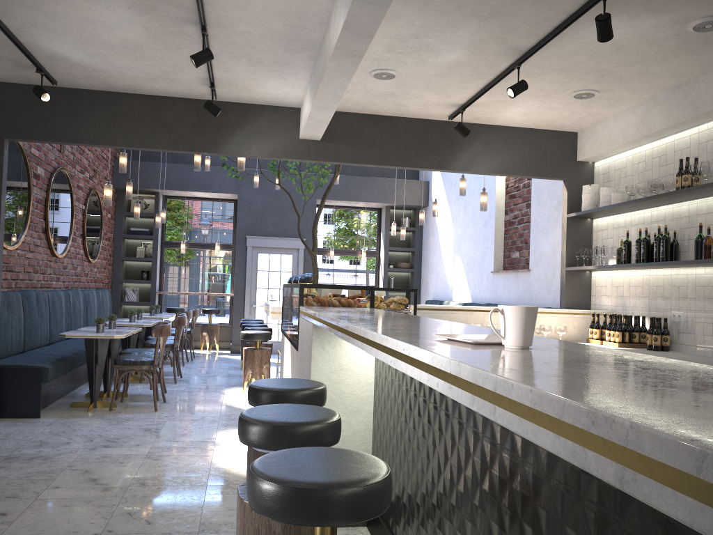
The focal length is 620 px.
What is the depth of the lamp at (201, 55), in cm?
413.4
